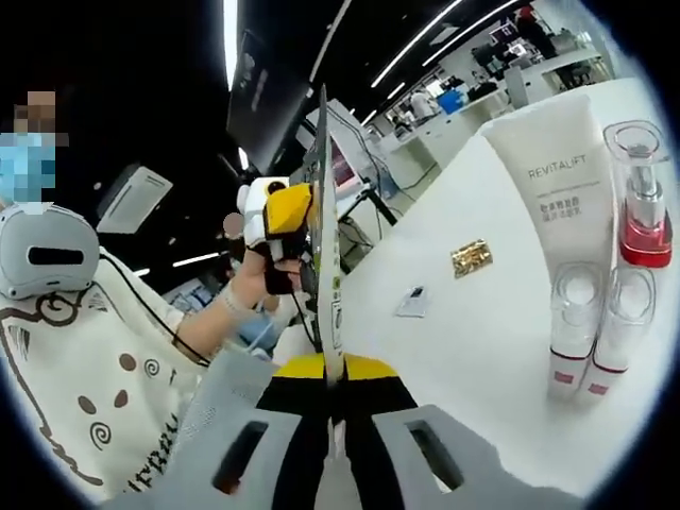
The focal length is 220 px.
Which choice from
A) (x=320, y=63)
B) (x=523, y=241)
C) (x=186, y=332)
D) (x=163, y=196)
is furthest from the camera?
(x=320, y=63)

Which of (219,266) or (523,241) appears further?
(219,266)

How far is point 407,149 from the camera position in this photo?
10.776 feet

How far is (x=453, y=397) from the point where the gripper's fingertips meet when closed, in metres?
0.129

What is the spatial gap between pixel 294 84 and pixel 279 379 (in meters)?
0.640

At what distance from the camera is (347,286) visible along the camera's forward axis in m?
0.547

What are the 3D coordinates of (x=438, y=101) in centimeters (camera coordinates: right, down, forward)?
(118.1, -180.7, 197.5)

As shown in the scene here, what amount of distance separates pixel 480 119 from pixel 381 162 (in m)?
1.920

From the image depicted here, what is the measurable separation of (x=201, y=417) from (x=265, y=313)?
4.488 feet

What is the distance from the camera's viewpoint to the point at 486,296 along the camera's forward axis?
0.223m

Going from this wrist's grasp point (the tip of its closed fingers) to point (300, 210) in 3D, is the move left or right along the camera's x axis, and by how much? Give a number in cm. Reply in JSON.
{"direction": "left", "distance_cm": 3.4}

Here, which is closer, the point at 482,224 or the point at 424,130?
the point at 482,224

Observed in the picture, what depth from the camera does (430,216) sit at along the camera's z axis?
1.654 ft

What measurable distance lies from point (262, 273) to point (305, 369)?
0.190 m

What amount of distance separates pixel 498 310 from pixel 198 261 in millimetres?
5309

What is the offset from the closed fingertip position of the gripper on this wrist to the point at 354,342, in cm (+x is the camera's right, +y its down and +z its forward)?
(1.7, 8.7, 22.3)

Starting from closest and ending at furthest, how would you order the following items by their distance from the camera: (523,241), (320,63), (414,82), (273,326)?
(523,241) → (273,326) → (320,63) → (414,82)

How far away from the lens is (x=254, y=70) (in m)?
0.493

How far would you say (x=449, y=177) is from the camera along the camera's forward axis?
1.968 ft

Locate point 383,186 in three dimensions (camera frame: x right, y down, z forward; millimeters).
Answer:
(827, -1256, 3867)

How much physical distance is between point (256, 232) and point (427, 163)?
154.20 inches

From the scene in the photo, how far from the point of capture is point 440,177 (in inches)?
26.08

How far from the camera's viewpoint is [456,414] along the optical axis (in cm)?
14.3

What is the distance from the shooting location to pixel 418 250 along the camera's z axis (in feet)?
1.423

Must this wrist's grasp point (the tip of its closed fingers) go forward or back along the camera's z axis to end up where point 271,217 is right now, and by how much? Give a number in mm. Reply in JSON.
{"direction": "forward", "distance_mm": 22}

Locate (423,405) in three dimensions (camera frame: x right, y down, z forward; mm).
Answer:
(86, 148, 176)

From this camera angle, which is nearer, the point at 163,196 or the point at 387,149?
the point at 163,196
